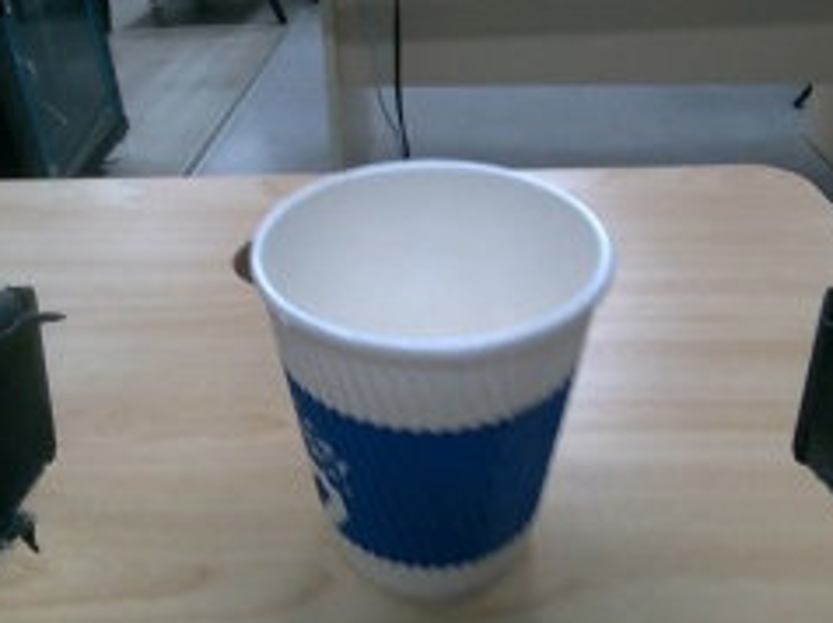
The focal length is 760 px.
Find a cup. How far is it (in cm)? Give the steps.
Location: (435, 260)
Edge pixels: (340, 541), (464, 162)
Apparent size = √((464 - 340)² + (541 - 162)²) = 399 px
Real size ≈ 10.2 cm
Distance from the camera = focal length × real size / apparent size = 760 × 10.2 / 399 = 19.4 cm
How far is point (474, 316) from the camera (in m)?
0.212
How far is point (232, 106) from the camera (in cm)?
237.2
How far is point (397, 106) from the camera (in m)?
1.532
